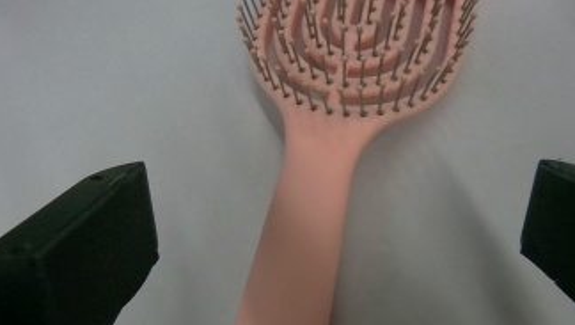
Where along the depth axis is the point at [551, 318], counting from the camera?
approx. 109 mm
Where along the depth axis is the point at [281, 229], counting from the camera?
approx. 106 mm
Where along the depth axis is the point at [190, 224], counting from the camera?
approx. 136 mm
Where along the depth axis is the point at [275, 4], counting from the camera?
approx. 136 mm
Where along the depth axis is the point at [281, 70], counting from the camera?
approx. 128 mm
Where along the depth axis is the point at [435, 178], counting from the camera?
approx. 125 mm
